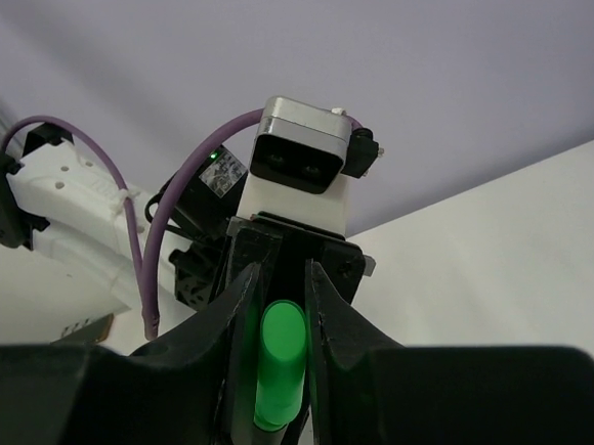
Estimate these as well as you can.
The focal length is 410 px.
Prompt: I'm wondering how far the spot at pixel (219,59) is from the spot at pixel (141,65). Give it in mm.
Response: 111 mm.

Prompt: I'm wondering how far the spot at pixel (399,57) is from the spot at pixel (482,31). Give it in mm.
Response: 117 mm.

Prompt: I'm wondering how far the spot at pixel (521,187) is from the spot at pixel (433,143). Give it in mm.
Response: 147 mm.

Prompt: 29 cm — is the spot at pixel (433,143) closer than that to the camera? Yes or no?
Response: No.

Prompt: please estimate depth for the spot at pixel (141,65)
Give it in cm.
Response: 56.7 cm.

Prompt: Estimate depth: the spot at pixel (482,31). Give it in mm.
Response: 556 mm.

